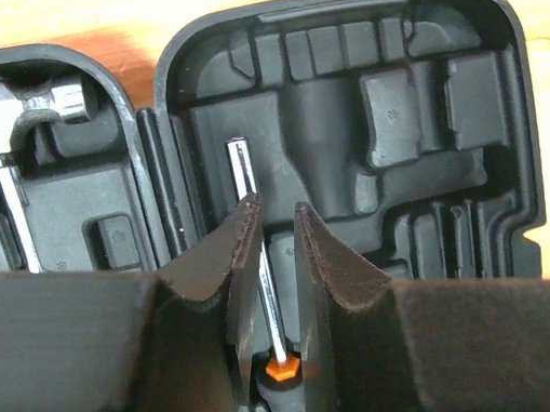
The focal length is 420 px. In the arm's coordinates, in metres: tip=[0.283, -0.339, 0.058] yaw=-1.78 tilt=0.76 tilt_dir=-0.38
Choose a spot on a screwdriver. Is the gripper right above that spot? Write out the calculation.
Screwdriver: at (283, 368)
Spot straight below the gripper: (267, 193)
Gap right in the image ≈ 0.008 m
Gap up in the image ≈ -0.074 m
Image right, in the arm's axes = (cos(yaw), sin(yaw)) = (cos(-1.78), sin(-1.78)) = (-0.208, -0.978)
Image up, in the arm's axes = (-sin(yaw), cos(yaw)) = (0.978, -0.208)
Move = gap right · image right + gap up · image up = 0.008 · (-0.208, -0.978) + (-0.074) · (0.978, -0.208) = (-0.074, 0.008) m
New position = tip + move = (0.283, -0.339) + (-0.074, 0.008) = (0.209, -0.331) m
Distance to move = √((-0.074)² + 0.008²) = 0.074 m
Lined up (within 0.02 m)? 0.074 ≥ 0.02, so no
